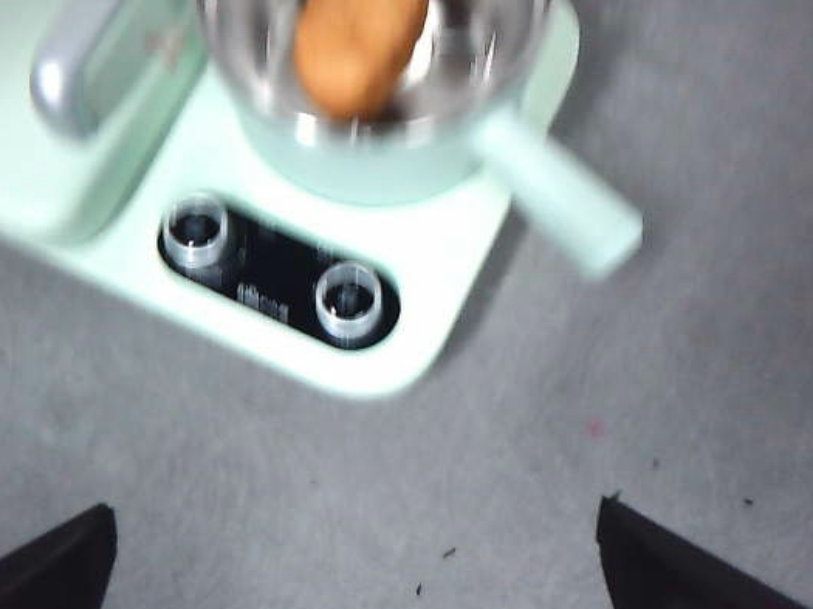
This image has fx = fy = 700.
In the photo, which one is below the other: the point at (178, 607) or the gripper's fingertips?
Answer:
The point at (178, 607).
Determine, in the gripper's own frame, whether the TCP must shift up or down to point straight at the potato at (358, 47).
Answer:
Up.
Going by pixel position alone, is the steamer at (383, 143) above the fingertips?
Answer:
Yes.
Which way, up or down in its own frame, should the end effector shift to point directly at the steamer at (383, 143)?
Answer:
Up.
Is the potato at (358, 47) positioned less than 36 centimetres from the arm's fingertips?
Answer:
Yes.
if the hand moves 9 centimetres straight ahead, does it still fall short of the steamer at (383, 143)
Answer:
Yes.
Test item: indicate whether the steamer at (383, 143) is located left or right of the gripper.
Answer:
Right.
